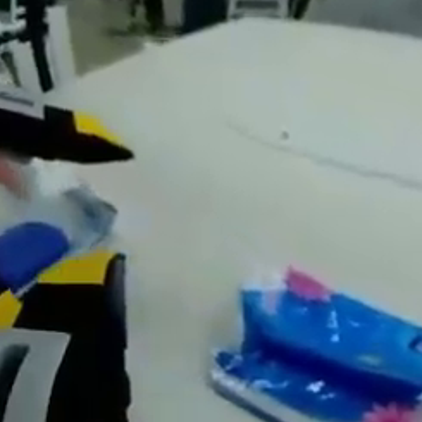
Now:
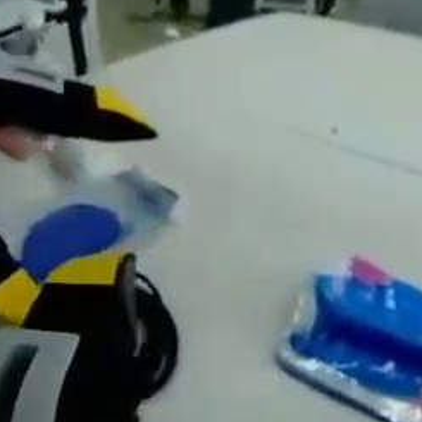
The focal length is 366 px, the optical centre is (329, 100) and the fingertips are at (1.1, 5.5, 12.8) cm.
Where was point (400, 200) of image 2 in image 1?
[353, 205]
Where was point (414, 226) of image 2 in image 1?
[366, 233]
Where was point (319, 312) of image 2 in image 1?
[248, 331]
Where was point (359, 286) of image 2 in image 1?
[294, 302]
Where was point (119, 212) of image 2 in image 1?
[66, 228]
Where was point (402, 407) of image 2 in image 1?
out of view
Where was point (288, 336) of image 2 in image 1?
[216, 355]
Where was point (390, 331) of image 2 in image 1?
[323, 353]
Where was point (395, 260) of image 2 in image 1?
[343, 271]
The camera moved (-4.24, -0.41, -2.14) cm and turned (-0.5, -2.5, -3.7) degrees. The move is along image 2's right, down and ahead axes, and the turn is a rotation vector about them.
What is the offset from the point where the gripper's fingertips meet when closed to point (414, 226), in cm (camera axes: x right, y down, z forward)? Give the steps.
Match in image 1: (366, 233)
Lens distortion: too large to triangulate
Estimated depth ~ 32.4 cm
Right of the camera ~ 8.0 cm
Down from the camera ~ 11.9 cm
Offset = (right, down, depth) - fingertips = (8.0, 11.9, 32.4) - (1.1, 5.5, 12.8) = (6.9, 6.4, 19.6) cm
Between the fingers? no
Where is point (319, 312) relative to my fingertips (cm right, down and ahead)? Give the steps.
Match in image 1: (248, 331)
Lens distortion: too large to triangulate
Estimated depth ~ 21.0 cm
Right of the camera ~ -0.7 cm
Down from the camera ~ 13.9 cm
Offset = (right, down, depth) - fingertips = (-0.7, 13.9, 21.0) - (1.1, 5.5, 12.8) = (-1.8, 8.4, 8.2) cm
Between the fingers? no
